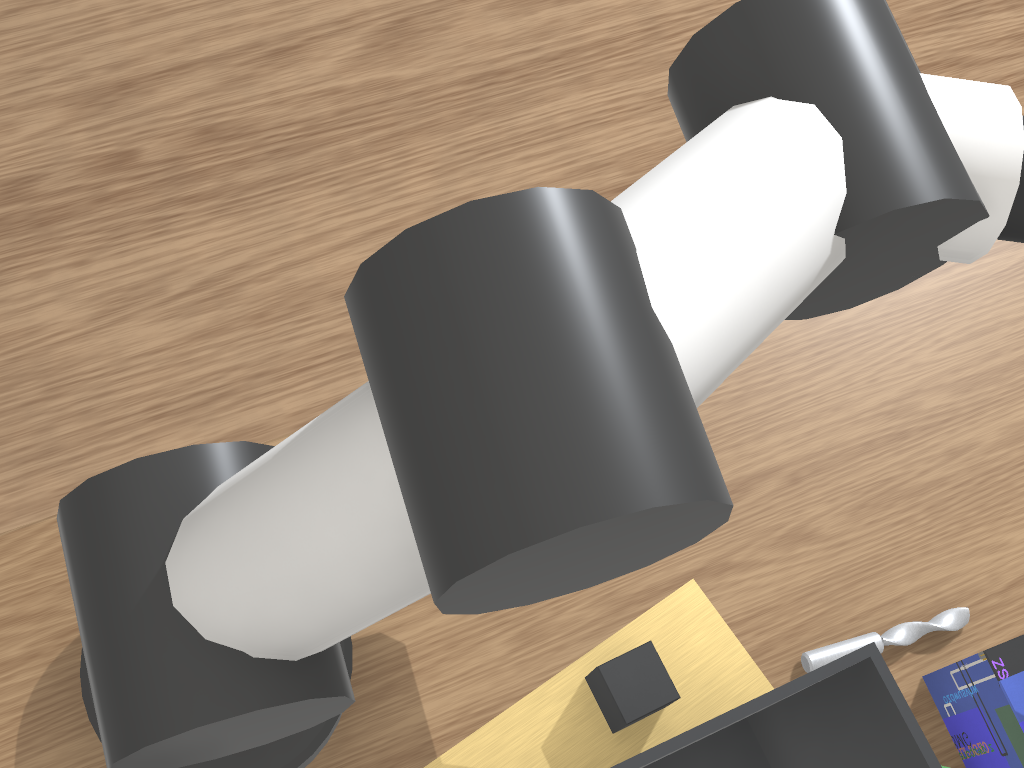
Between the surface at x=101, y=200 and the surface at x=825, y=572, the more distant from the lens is the surface at x=101, y=200.
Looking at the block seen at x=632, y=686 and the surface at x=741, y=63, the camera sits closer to the surface at x=741, y=63.
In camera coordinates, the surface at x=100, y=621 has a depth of 51.5 cm.
